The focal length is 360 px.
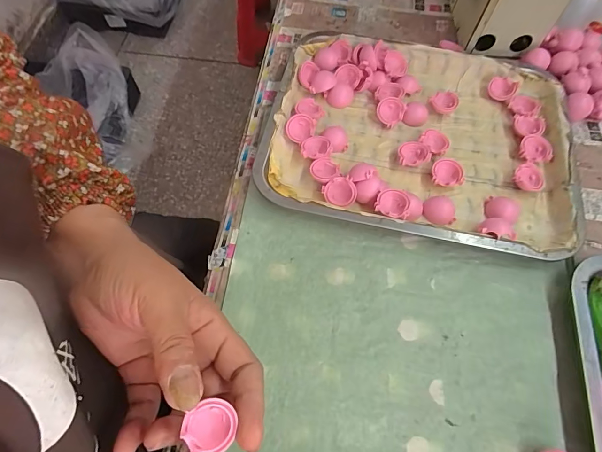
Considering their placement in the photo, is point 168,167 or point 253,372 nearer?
point 253,372

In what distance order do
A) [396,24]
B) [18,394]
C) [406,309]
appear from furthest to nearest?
[396,24], [406,309], [18,394]

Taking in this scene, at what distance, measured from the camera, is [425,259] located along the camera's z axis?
321 mm

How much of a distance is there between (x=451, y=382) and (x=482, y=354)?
0.04 m

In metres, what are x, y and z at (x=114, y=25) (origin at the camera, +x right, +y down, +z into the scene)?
(-0.794, -0.856, 1.524)

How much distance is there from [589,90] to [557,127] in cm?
7.1

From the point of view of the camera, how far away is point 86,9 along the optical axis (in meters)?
1.48

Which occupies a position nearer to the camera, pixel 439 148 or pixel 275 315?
pixel 275 315

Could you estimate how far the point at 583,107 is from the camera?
1.245ft

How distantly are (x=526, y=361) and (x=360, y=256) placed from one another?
153mm

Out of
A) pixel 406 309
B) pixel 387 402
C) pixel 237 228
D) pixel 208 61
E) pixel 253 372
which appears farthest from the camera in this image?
pixel 208 61

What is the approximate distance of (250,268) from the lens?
0.31 metres

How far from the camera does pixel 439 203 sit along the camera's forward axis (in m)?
0.33

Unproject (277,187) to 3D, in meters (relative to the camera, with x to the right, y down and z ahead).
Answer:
(-0.022, -0.036, 0.333)

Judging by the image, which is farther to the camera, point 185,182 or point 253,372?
point 185,182

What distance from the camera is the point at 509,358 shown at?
0.28 m

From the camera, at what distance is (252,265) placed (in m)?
0.31

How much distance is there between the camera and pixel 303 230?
0.33m

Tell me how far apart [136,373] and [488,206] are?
0.33 m

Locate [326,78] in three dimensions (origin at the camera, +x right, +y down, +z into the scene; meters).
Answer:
(0.028, -0.160, 0.389)

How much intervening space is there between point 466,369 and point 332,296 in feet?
0.39

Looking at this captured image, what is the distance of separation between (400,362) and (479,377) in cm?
6.2

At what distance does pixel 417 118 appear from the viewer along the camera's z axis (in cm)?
38.8
